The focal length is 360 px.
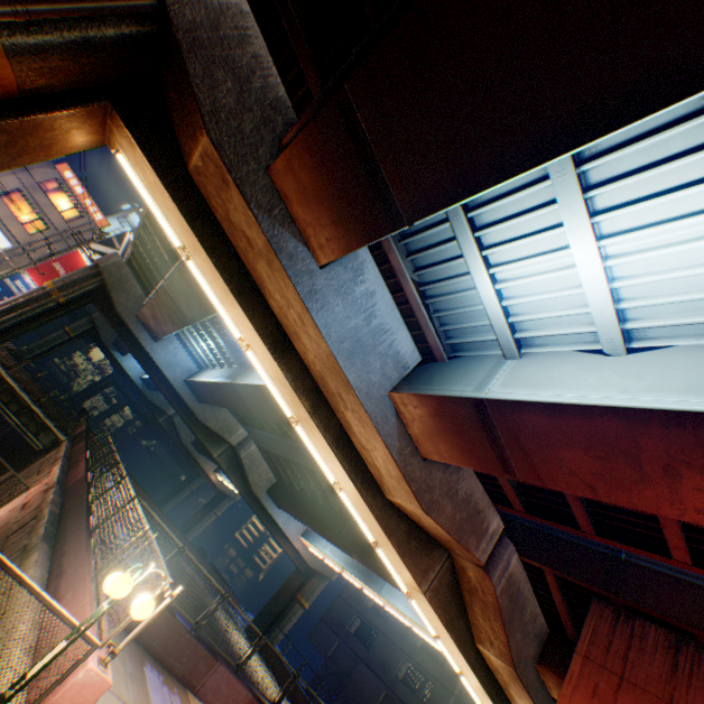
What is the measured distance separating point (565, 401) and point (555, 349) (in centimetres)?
161

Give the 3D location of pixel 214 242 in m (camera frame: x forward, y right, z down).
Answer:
(7.71, -2.95, -2.34)

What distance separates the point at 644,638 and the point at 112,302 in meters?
30.0

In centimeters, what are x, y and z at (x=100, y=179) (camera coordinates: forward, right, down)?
(5730, -4007, -2739)

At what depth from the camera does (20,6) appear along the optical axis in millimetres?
5102

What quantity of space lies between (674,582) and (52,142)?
1727 centimetres

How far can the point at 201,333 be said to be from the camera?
22.0 m

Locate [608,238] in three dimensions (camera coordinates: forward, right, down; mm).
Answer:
(5225, 3724, -1653)

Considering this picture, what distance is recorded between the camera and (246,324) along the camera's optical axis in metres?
8.36

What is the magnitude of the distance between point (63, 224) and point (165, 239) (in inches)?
886

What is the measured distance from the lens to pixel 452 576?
11750 mm

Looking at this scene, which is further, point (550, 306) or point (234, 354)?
point (234, 354)

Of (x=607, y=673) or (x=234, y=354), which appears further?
(x=234, y=354)

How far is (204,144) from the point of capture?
257 inches

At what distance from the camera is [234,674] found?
1145 cm

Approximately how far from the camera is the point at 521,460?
682 centimetres

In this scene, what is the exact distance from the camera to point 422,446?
355 inches

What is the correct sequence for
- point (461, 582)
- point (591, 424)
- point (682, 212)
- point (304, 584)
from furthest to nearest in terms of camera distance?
1. point (304, 584)
2. point (461, 582)
3. point (591, 424)
4. point (682, 212)

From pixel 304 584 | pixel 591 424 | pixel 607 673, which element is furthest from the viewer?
pixel 304 584

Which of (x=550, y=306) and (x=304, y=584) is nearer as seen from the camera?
(x=550, y=306)

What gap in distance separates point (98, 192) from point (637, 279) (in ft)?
238

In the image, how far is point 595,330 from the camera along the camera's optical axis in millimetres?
5779

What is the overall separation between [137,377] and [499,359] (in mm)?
50379
